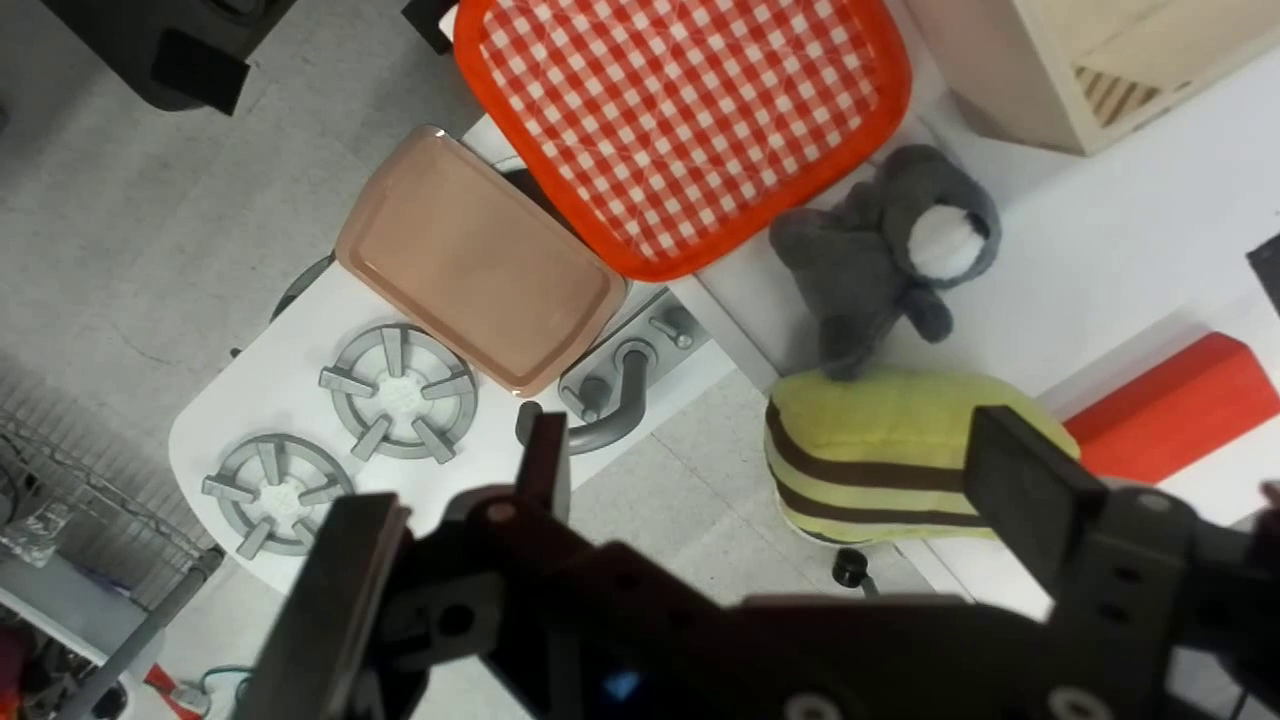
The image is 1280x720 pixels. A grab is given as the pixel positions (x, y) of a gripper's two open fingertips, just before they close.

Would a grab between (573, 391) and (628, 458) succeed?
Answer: Yes

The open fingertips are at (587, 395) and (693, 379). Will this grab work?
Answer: No

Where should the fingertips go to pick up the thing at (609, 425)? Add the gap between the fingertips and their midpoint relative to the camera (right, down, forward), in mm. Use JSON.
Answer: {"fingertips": [[564, 436], [668, 420]], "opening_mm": 77, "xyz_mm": [-16, 50, 530]}

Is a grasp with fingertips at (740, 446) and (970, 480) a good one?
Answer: Yes

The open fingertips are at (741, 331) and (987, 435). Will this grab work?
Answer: Yes

